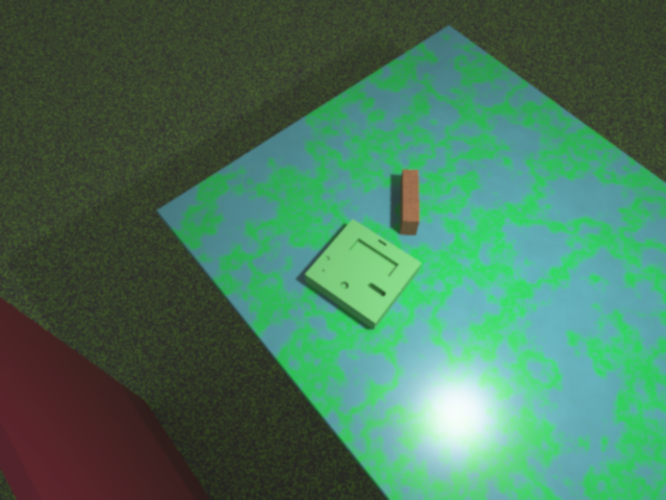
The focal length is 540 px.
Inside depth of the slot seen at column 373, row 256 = 0.5 inches
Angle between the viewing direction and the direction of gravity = 28 degrees
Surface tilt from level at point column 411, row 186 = 0 degrees
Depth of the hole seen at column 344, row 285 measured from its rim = 0.3 inches
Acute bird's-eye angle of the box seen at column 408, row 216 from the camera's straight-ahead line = 4 degrees
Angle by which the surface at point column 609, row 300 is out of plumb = 90 degrees
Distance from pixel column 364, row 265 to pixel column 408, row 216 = 4.7 inches
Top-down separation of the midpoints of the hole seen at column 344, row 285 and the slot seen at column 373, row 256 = 2.9 inches
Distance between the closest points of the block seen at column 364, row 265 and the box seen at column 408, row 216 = 1.6 inches
